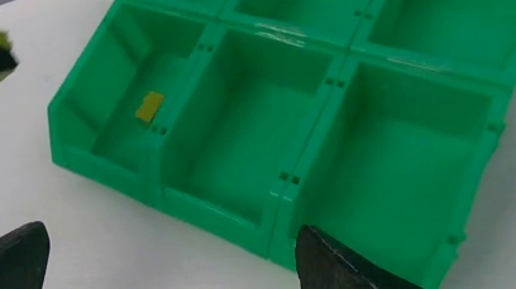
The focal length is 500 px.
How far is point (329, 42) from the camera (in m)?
0.404
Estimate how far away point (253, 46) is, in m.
0.452
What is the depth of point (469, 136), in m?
0.415
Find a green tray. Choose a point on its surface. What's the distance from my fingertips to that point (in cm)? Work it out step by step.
Where the fingertips would meet: pixel (169, 237), depth ≈ 14.9 cm
Green tray: pixel (333, 67), depth ≈ 40.2 cm
Forward = object depth − fingertip depth = 40.2 − 14.9 = 25.3 cm
Right of the fingertips ≈ 12.3 cm
Down from the fingertips ≈ -10.6 cm
Distance = √(forward² + right² + down²) = √(25.3² + 12.3² + (-10.6)²) = 30.1 cm
